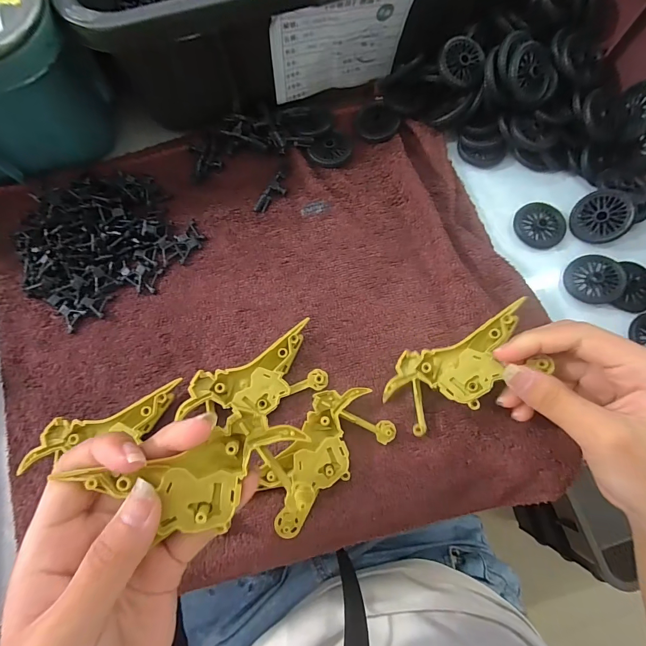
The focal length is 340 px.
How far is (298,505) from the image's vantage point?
21.7cm

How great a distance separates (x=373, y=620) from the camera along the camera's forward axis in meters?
0.282

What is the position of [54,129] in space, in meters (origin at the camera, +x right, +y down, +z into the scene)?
(-0.194, -0.140, 0.246)

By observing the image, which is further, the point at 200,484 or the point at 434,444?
the point at 434,444

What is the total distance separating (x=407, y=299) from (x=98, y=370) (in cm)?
23.0

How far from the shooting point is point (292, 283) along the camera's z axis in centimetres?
25.8

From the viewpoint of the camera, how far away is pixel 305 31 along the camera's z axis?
0.243m

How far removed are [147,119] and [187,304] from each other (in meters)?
0.179

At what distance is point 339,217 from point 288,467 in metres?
0.188

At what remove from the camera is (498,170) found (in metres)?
0.285

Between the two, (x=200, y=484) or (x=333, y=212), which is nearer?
(x=200, y=484)

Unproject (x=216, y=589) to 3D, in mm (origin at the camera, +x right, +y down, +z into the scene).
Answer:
(-102, 257, 329)

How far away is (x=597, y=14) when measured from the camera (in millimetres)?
248

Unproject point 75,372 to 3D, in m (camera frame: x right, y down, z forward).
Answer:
(-0.176, 0.035, 0.243)

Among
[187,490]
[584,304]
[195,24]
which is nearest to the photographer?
[187,490]

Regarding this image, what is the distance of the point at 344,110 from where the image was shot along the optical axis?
0.291 metres

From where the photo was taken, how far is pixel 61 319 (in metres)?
0.254

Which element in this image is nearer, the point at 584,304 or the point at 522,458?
the point at 522,458

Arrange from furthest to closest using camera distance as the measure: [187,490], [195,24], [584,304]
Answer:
[584,304], [195,24], [187,490]

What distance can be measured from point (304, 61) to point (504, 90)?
150mm

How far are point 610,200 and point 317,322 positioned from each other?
0.234 meters

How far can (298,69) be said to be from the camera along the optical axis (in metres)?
0.267

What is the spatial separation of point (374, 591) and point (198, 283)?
29.2cm
